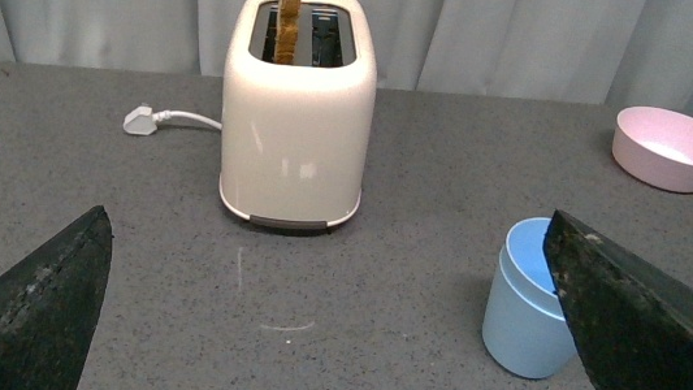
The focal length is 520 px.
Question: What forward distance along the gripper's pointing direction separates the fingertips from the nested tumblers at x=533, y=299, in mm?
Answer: It's 162 millimeters.

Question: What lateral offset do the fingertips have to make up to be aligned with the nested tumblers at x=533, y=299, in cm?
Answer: 16.1 centimeters to the right, more or less.

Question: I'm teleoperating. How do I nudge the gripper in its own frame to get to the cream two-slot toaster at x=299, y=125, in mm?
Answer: It's 9 millimeters to the right, 140 millimeters down and 288 millimeters forward in the gripper's frame.

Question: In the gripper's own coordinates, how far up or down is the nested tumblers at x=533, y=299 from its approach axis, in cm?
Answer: The gripper's vertical error to the nested tumblers at x=533, y=299, expressed in its own frame, is 20.2 centimeters down.

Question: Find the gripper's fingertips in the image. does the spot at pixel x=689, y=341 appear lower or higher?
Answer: In the image, the spot at pixel x=689, y=341 appears lower than the gripper's fingertips.

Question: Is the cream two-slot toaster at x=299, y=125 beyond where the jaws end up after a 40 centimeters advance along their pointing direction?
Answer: No.

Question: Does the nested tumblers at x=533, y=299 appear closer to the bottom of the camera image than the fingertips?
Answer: Yes.

